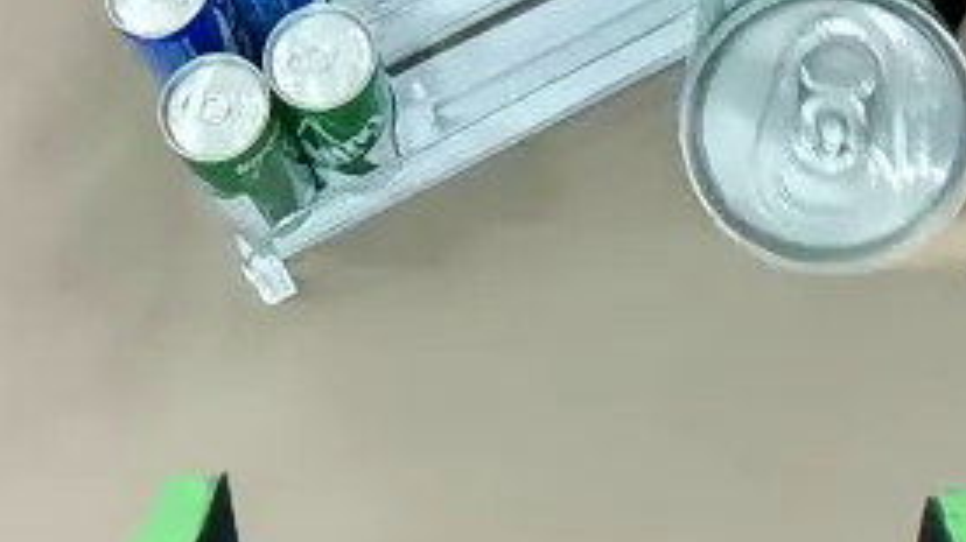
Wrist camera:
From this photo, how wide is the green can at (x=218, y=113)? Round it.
5 centimeters.
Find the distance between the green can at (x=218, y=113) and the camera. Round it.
55 centimeters.
